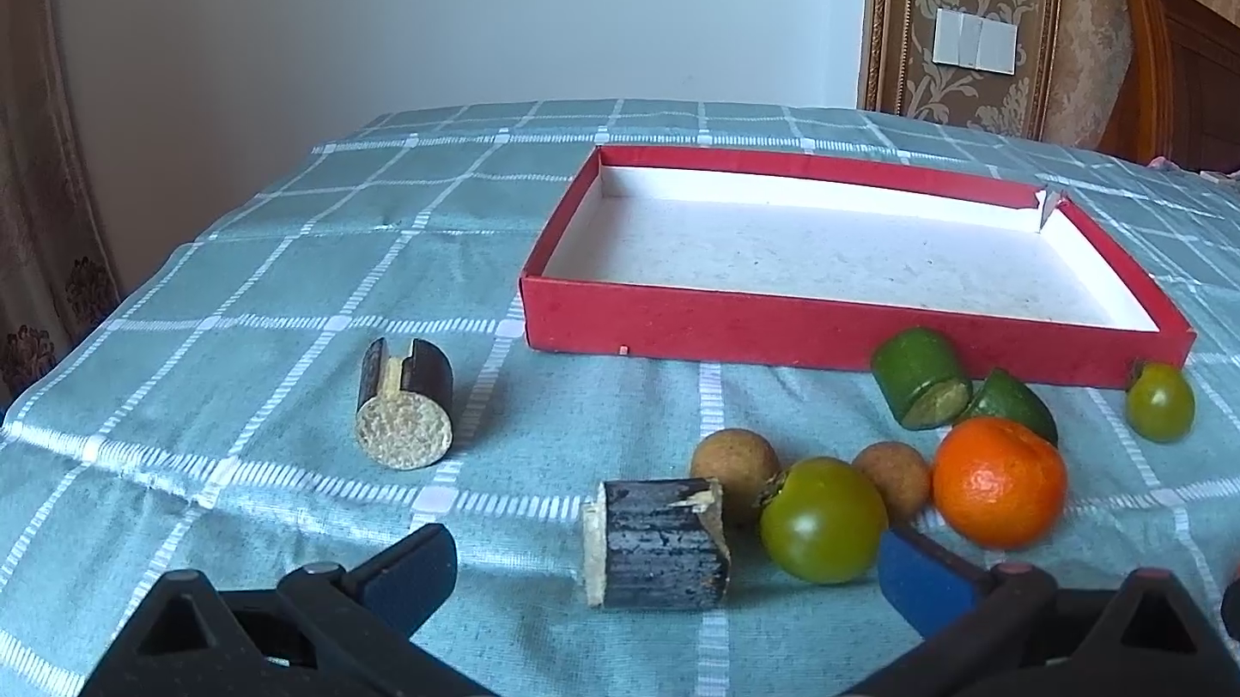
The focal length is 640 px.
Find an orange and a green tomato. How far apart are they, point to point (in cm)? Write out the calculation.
Orange: at (999, 482), depth ≈ 16.5 cm
Green tomato: at (823, 525), depth ≈ 16.0 cm
Difference in the image plane ≈ 5.6 cm
Depth difference = 16.5 - 16.0 = 0.5 cm
Distance = √(difference in the image plane² + depth difference²) = √(5.6² + 0.5²) = 5.6 cm
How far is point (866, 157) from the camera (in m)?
0.526
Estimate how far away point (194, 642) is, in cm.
7.2
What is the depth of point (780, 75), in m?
0.906
